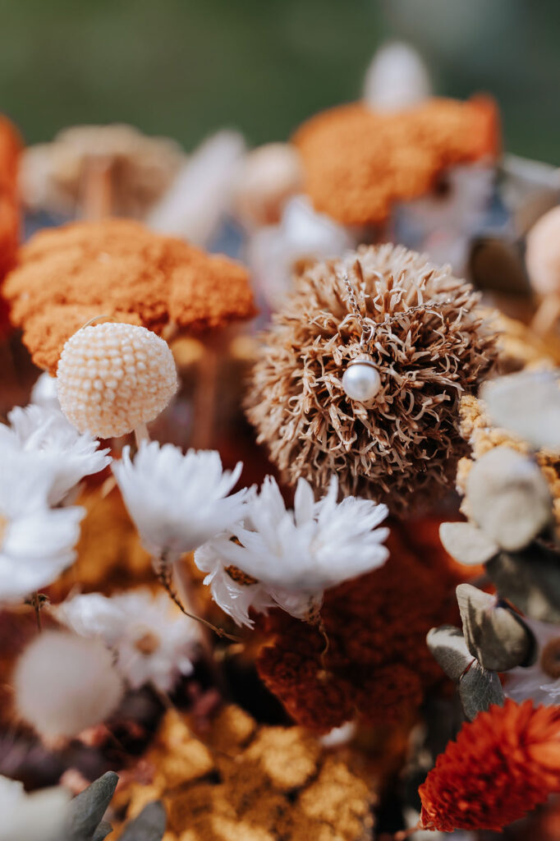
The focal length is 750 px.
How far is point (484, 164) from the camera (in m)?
0.172
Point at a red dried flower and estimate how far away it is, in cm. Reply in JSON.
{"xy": [366, 639], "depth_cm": 12.6}
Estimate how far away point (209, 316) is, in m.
0.128
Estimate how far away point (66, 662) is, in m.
0.119
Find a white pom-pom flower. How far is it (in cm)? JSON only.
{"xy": [303, 544], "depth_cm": 9.8}
